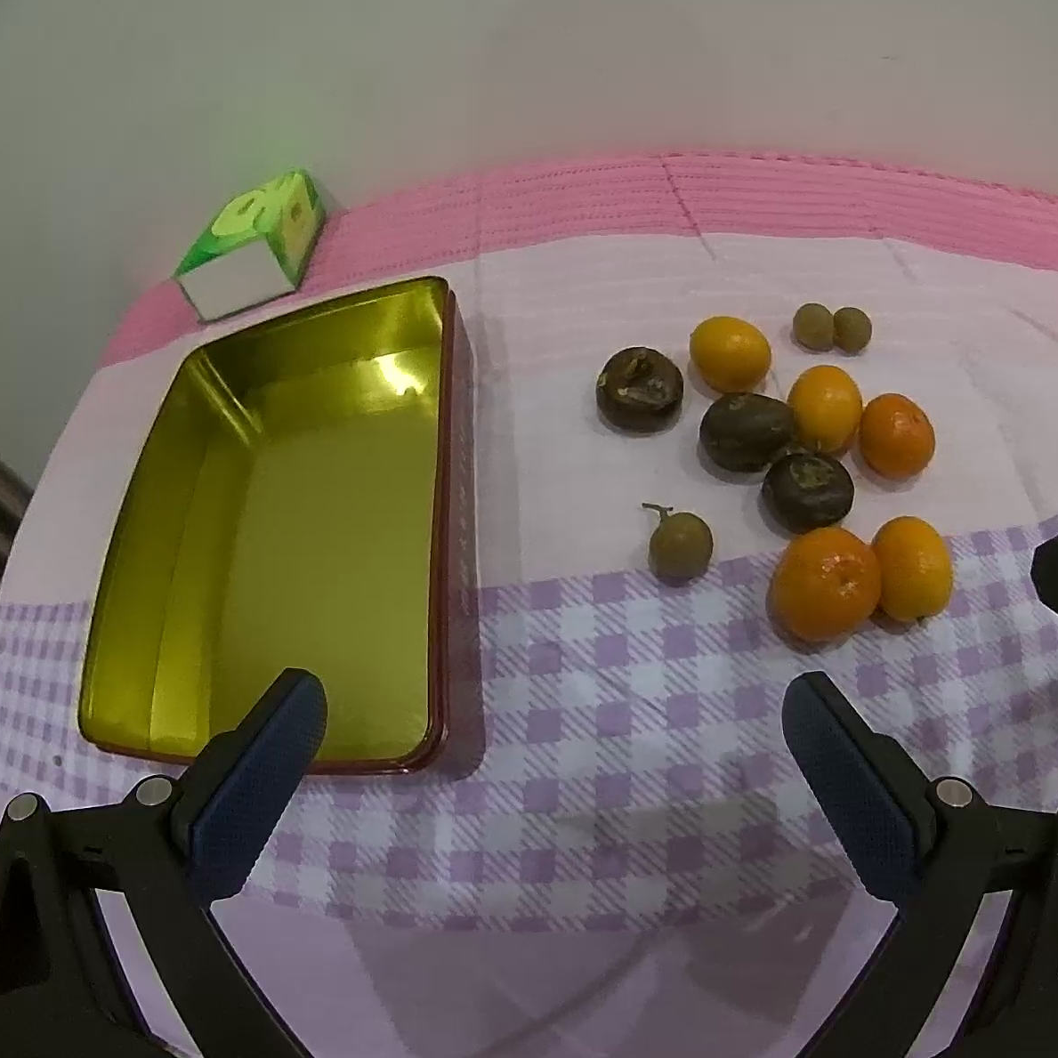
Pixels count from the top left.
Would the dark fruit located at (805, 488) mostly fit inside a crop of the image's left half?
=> no
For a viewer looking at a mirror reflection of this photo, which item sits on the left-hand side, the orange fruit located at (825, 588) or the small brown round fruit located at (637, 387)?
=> the orange fruit
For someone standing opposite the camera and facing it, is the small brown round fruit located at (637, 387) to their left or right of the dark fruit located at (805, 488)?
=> right
